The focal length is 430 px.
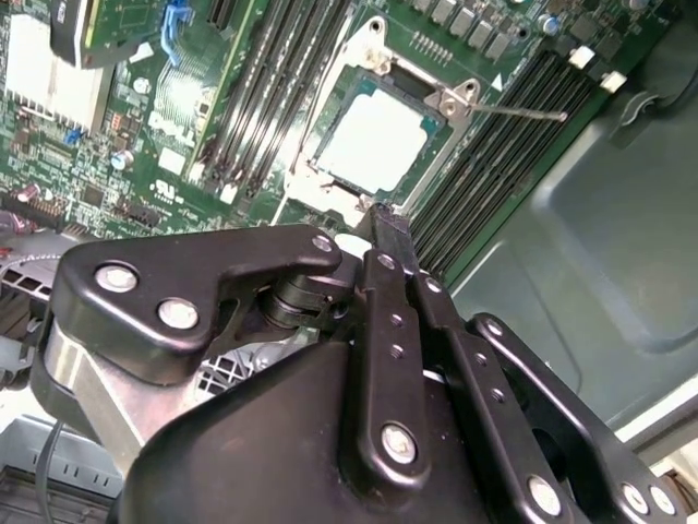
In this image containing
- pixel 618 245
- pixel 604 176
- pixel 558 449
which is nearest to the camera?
pixel 558 449

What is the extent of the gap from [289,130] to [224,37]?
5.4 cm

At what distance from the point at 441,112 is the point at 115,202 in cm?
19.7

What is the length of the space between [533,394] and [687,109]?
150 millimetres

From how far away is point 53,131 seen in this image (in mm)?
238

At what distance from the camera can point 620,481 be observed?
0.084 metres

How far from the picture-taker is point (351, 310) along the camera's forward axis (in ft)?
0.355

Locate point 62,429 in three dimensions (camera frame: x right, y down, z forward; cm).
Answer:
(-16.7, 10.0, 25.0)

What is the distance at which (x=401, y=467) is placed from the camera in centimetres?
6.0

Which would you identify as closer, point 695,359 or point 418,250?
point 695,359

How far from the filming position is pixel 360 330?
91mm

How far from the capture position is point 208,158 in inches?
9.12

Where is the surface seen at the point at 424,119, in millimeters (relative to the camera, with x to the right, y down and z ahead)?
(39, -71, 220)

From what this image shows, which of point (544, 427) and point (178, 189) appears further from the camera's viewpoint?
point (178, 189)

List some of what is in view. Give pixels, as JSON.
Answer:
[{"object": "thin lever wire", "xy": [543, 115]}]

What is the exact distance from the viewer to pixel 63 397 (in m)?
0.079

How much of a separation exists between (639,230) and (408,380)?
146 millimetres

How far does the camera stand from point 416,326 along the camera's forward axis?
98 millimetres
